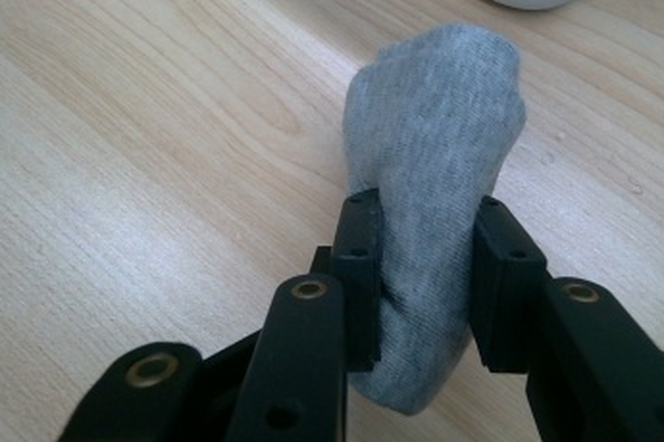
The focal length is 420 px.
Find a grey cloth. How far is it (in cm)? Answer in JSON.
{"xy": [435, 110], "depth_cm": 8.5}
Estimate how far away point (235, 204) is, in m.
0.139
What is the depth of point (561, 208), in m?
0.141
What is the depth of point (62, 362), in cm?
12.9
